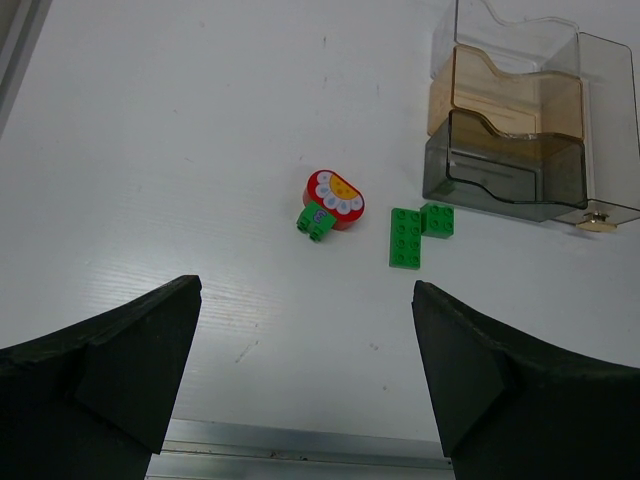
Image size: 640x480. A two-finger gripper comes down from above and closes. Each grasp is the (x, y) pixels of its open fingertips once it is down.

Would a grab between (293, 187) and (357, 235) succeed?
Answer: Yes

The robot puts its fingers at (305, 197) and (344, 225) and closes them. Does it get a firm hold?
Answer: No

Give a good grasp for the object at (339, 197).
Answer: [[291, 191], [359, 233]]

